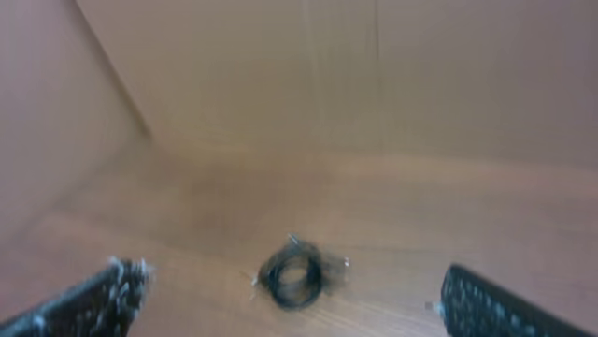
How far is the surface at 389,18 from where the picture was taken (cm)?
approximately 54.3 centimeters

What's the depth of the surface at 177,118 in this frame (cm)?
approximately 96.0 centimeters

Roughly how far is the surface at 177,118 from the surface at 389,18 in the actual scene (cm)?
approximately 69.6 centimeters

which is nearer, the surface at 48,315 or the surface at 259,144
the surface at 48,315

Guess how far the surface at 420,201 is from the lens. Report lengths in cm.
approximately 62.8 centimeters

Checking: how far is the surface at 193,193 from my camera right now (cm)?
approximately 83.3 centimeters

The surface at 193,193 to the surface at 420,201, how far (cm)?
approximately 57.8 centimeters

